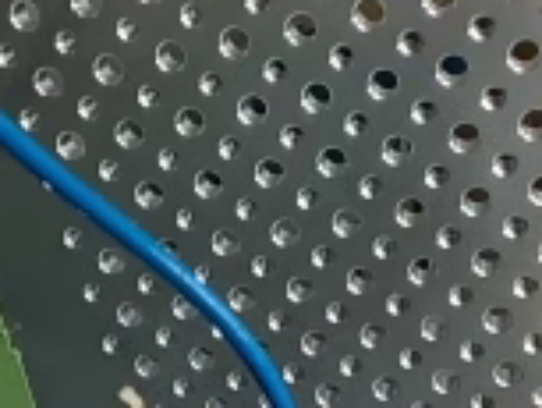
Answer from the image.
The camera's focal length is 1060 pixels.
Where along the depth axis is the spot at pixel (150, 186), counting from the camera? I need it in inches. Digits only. 13.5
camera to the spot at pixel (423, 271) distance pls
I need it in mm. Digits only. 335
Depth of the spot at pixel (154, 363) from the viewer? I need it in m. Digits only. 0.365
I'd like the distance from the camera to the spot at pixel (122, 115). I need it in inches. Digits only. 13.0
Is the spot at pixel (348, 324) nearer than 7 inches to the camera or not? No
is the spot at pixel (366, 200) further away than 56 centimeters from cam No
